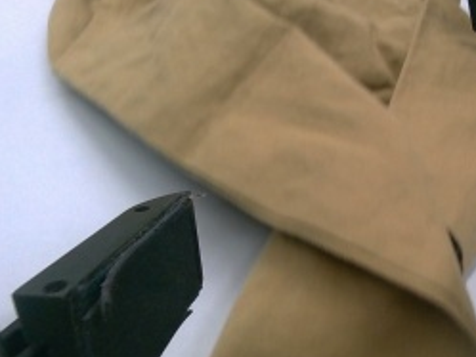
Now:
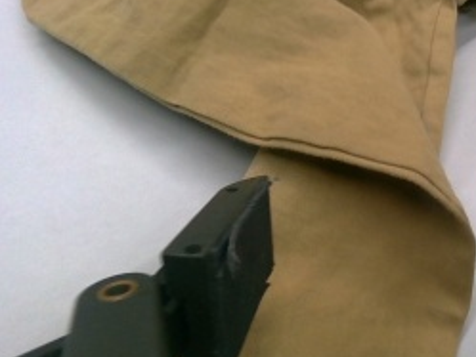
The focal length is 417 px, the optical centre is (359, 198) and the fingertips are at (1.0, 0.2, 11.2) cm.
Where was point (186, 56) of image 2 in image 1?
[207, 117]
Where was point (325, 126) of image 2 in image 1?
[345, 215]
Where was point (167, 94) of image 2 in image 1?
[182, 156]
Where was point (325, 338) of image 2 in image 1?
out of view
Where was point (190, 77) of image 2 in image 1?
[208, 139]
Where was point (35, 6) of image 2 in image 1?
[62, 58]
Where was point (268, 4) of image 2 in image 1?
[297, 71]
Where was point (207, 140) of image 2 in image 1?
[223, 215]
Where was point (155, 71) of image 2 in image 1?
[173, 130]
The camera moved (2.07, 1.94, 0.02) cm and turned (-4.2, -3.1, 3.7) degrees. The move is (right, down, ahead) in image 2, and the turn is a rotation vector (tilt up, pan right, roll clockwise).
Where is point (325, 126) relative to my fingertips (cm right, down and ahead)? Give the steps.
In image 1: (345, 215)
Lens distortion: small
Corrected for the turn = (345, 215) rotated by (4.2, 3.1, -3.7) degrees = (368, 185)
Parallax in y = 185 − 126 = 59 px
Pixels from centre = 185 − 198 = -13 px
Depth = (focal length × move down − pixels from centre × move ahead) / parallax = (417 × 1.94 − (-13) × 0.02) / 59 = (808.98 − (-0.26)) / 59 = 809.24 / 59 = 13.7 cm
Right of the camera = (x − centre x) × depth / focal length = (325 − 359) × 13.7 / 417 = -1.1 cm
Down from the camera = (y − centre y) × depth / focal length = (126 − 198) × 13.7 / 417 = -2.4 cm
From the fingertips = (right, down, depth) − fingertips = (-1.1, -2.4, 13.7) − (1.0, 0.2, 11.2) = (-2.1, -2.6, 2.5) cm
Would the fingertips close on that exact spot? no
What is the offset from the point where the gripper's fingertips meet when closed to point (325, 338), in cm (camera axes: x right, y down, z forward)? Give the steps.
In image 1: out of view, so can't triangulate
Depth by eye ≈ 10.5 cm
Right of the camera = (x − centre x) × depth / focal length = (325 − 359) × 10.5 / 417 = -0.9 cm
Down from the camera = (y − centre y) × depth / focal length = (338 − 198) × 10.5 / 417 = 3.5 cm
From the fingertips = (right, down, depth) − fingertips = (-0.9, 3.5, 10.5) − (1.0, 0.2, 11.2) = (-1.9, 3.3, -0.7) cm
Would the fingertips close on that exact spot? no
